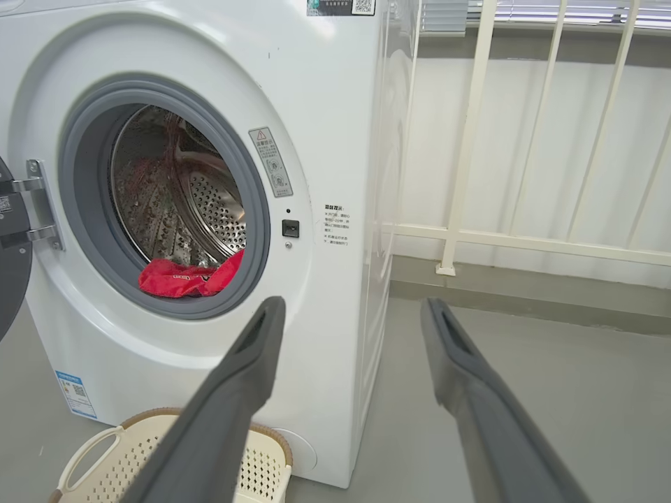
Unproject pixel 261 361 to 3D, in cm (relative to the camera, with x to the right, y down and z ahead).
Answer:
(-1.6, 2.4, 7.5)

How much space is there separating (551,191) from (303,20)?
3.417ft

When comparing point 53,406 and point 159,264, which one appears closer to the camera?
point 159,264

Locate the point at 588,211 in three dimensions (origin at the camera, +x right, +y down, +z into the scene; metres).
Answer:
(0.817, -0.130, 1.077)

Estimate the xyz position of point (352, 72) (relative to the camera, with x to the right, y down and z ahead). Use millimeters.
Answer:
(16, -172, 325)

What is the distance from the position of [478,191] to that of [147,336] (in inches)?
40.10

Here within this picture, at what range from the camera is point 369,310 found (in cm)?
48.4

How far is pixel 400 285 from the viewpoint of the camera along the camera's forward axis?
112.7 cm

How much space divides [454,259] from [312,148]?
1.03 m

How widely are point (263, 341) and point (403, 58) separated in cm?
50.5

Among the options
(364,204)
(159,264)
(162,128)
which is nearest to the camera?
(364,204)

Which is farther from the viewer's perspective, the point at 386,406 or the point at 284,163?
the point at 386,406

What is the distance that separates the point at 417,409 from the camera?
28.29 inches

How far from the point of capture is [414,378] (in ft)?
2.63

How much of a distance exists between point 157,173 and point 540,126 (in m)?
1.05

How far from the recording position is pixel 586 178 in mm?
1008

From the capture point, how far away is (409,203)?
1.16 m

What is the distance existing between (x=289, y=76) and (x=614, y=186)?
1157 millimetres

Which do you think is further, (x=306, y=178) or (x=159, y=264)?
(x=159, y=264)

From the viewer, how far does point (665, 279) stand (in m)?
1.12

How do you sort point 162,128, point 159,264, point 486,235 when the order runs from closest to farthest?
1. point 159,264
2. point 162,128
3. point 486,235

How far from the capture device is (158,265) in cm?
58.1

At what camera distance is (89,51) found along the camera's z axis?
0.40m
